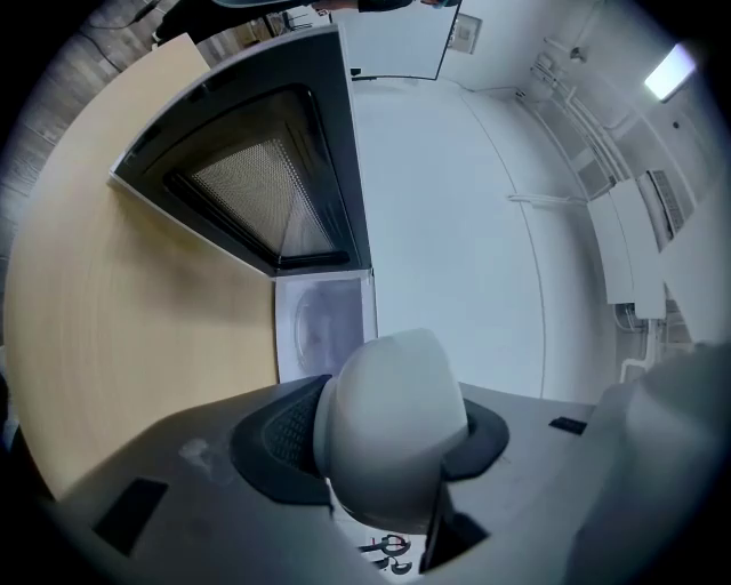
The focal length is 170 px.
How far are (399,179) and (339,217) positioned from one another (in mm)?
1023

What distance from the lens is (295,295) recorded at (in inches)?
15.56

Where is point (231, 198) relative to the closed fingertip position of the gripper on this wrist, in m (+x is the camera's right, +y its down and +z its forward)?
(-0.165, -0.160, 0.043)

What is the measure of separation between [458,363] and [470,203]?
0.983 metres

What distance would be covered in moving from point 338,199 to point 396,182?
1.028 metres

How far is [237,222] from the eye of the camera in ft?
0.643

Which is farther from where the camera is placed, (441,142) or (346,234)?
(441,142)

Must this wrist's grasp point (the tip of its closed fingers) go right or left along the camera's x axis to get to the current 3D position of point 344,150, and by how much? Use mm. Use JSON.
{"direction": "left", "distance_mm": 26}

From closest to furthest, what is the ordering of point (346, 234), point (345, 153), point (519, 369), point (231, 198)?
point (345, 153)
point (231, 198)
point (346, 234)
point (519, 369)

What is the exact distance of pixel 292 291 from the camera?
1.292 feet

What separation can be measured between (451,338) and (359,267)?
77.8cm

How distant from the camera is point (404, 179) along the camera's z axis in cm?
97.9

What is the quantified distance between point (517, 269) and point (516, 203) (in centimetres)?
49.8

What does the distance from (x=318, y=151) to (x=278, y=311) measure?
1.176 ft

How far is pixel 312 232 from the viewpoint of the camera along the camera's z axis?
240 millimetres

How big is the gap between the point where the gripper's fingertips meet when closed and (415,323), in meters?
0.831

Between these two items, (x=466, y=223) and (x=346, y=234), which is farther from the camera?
(x=466, y=223)

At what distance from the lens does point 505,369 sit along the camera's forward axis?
0.838 m

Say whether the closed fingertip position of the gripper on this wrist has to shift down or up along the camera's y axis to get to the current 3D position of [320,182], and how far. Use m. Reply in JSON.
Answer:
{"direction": "up", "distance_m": 0.159}

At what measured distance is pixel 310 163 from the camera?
0.413 ft

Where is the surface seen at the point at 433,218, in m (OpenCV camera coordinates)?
(0.390, -0.429, 0.944)

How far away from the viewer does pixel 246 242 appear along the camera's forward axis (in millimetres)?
235

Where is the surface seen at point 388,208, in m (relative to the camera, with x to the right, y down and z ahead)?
(0.126, -0.492, 0.966)

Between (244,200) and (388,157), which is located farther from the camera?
(388,157)

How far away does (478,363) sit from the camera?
853 millimetres

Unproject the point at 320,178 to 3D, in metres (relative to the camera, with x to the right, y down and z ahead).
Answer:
(-0.045, -0.106, 0.143)

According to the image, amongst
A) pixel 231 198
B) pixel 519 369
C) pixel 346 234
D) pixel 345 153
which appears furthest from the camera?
pixel 519 369
